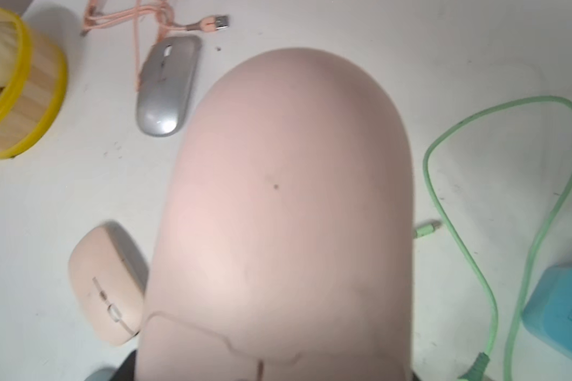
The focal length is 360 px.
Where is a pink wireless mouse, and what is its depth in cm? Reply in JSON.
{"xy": [273, 361], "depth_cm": 6.4}
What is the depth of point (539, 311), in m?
0.24
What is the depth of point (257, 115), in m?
0.08
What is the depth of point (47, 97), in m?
0.44
